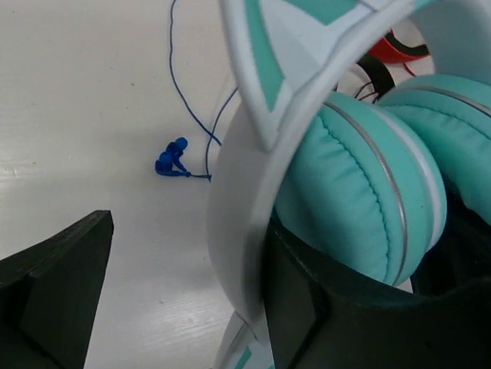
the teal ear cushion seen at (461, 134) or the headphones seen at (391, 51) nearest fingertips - the teal ear cushion
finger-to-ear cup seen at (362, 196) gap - 6.9 cm
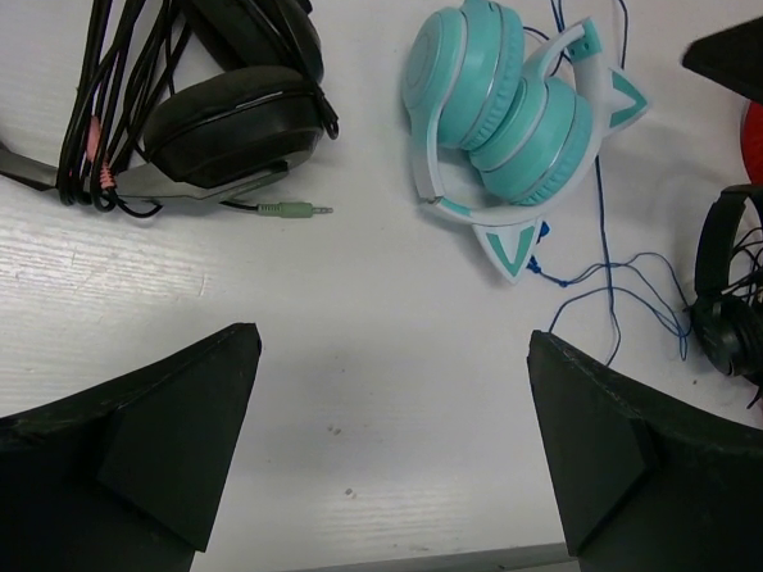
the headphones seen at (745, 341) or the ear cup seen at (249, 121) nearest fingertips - the ear cup
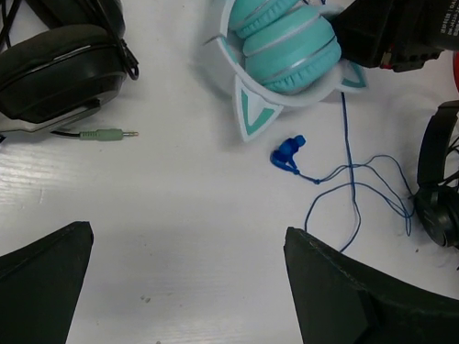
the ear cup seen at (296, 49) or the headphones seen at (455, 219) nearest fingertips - the ear cup
